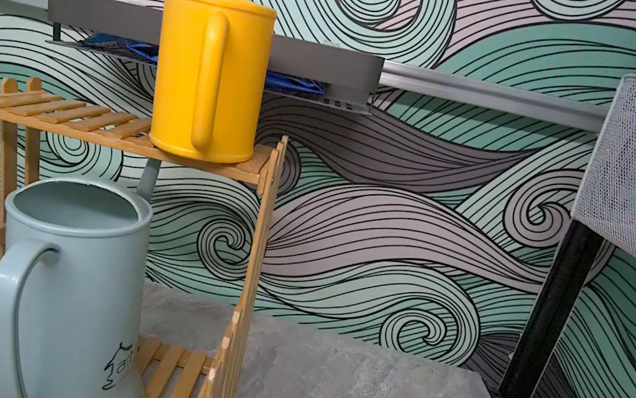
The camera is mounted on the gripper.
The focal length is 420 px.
The point at (472,373) is less than 70 inches from camera, true?
Answer:
Yes.
Tell which is farther away: the point at (245,146) or the point at (499,183).
Answer:
Probably the point at (499,183).
Between the point at (472,373) and the point at (189,79), how far is it?
Answer:
About 24 inches, straight-line.
Please tell me the depth of the point at (546,26) as seen from the camera.
Answer:
That's 24 inches.
So how far away from us is the point at (347,383) in this picture?
Answer:
23 inches from the camera.
